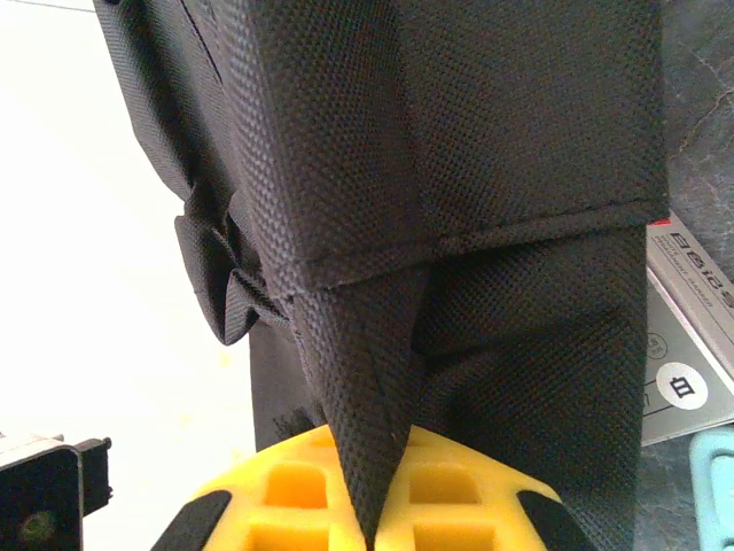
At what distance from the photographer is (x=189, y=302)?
611 mm

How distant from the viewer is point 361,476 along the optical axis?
5.9 cm

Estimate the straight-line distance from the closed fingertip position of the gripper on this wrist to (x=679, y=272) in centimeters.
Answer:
12.6

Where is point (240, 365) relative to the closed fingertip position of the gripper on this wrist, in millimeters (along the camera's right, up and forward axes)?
(-189, -100, 550)

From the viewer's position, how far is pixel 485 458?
0.07 m

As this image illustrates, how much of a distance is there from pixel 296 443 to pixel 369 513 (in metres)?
0.02

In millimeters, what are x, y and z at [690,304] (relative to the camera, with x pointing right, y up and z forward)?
(108, -11, 150)

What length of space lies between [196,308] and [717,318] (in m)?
0.59

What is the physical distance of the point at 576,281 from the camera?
7.8 cm

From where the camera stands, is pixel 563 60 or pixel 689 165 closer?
pixel 563 60

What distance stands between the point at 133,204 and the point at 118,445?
12.28 inches

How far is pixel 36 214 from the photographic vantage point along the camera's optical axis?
531 mm

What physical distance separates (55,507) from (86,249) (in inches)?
19.98

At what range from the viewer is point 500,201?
0.244 feet

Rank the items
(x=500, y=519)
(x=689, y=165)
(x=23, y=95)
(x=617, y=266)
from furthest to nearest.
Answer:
(x=23, y=95) > (x=689, y=165) > (x=617, y=266) > (x=500, y=519)

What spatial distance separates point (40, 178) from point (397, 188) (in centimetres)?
62.3

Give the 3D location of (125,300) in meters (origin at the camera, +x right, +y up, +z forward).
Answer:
(-0.318, -0.037, 0.575)

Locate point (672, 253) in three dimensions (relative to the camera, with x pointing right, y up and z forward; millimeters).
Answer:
(105, 6, 155)

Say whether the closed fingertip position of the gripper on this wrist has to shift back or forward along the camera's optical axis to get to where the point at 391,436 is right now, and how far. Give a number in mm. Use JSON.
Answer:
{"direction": "back", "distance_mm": 33}

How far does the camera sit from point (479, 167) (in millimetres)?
74

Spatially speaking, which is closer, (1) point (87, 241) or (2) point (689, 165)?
(2) point (689, 165)

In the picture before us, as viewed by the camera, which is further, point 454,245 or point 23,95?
point 23,95

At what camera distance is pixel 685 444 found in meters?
0.17

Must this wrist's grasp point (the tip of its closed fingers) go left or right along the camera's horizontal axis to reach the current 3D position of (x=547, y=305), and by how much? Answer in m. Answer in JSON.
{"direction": "right", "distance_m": 0.031}

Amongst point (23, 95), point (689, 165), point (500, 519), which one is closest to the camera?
point (500, 519)

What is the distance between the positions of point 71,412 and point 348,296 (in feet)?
2.09

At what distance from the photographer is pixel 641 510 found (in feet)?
0.61
